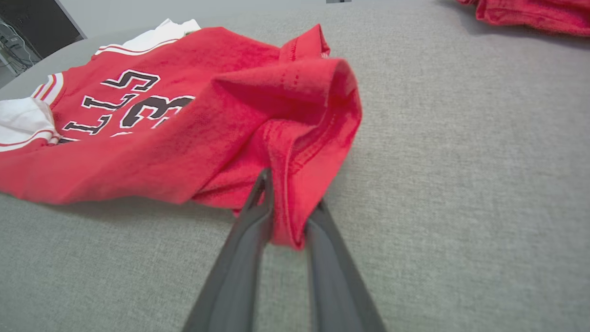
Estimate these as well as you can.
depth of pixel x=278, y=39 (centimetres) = 27.8
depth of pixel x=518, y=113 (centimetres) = 16.0
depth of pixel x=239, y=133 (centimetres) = 12.2
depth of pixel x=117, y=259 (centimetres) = 14.7
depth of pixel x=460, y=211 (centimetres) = 12.9
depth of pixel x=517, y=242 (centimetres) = 11.7
